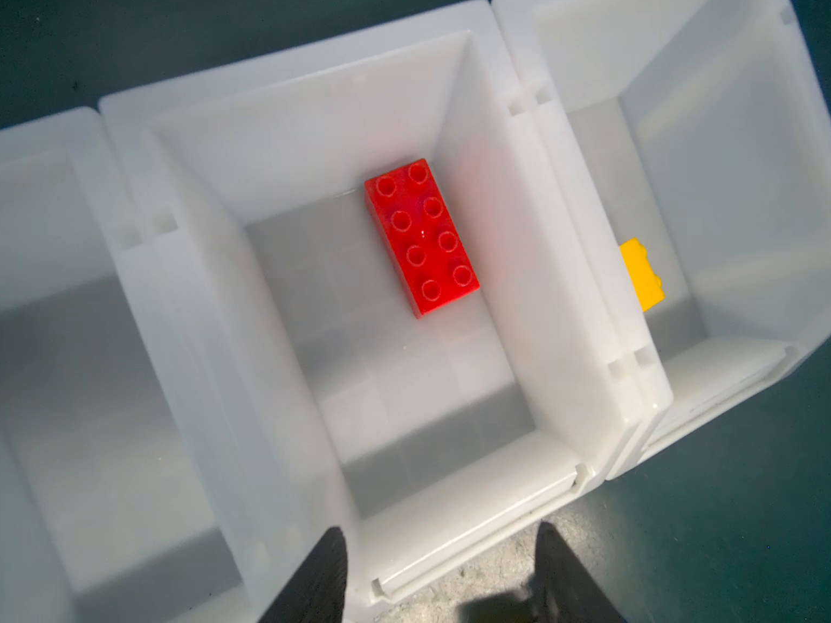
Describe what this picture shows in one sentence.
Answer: Three white plastic bins sit side by side on a dark surface, with a red toy brick in the middle one, a partly hidden yellow-orange piece in the right one, and dark gripper fingers at the bottom edge.
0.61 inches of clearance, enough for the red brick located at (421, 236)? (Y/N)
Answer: N
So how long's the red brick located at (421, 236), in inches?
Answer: around 2.5 inches
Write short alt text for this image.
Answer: White plastic bins holding a red toy brick and a yellow-orange piece, seen from above a gripper.
